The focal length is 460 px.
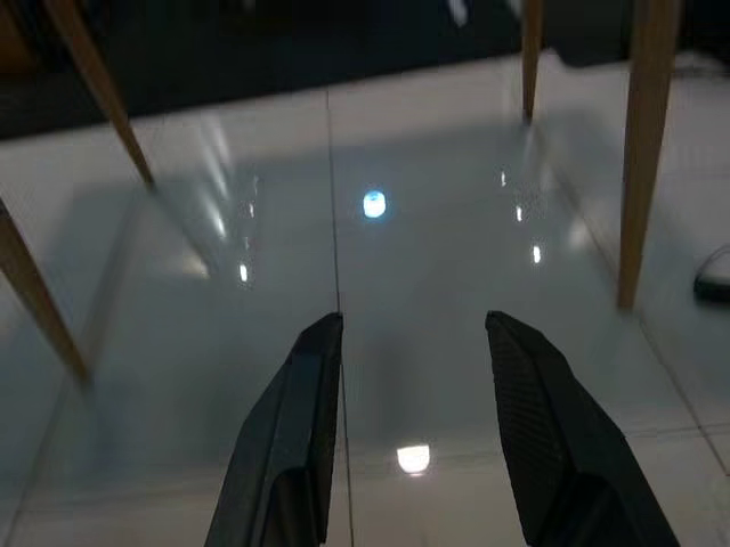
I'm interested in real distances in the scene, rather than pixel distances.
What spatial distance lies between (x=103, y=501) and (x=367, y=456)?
46.8cm

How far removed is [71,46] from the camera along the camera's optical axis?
1.03 m

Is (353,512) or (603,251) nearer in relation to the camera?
(353,512)

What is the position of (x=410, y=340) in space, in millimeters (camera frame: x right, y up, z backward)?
(80, -134, -853)

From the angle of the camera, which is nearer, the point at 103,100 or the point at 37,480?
the point at 37,480

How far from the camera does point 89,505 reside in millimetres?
789

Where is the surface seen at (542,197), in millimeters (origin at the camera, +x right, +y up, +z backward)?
(404, 160, -1062)

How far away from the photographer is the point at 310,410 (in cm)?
7.4

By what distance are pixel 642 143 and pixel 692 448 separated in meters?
0.45

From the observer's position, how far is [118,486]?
800mm

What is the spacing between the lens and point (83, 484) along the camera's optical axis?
0.81 m

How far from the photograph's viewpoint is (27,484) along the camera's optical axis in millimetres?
814

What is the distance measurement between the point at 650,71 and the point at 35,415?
1164mm

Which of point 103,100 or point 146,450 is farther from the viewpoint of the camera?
point 103,100

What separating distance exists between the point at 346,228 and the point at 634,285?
600mm

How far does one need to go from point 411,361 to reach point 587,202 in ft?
1.83

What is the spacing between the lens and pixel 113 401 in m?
0.87

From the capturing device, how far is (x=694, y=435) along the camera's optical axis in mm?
693

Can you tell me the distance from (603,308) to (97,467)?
37.61 inches

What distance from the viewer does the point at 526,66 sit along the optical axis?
1.18m

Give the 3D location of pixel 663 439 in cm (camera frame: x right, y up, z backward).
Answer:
(44.6, -25.9, -69.4)
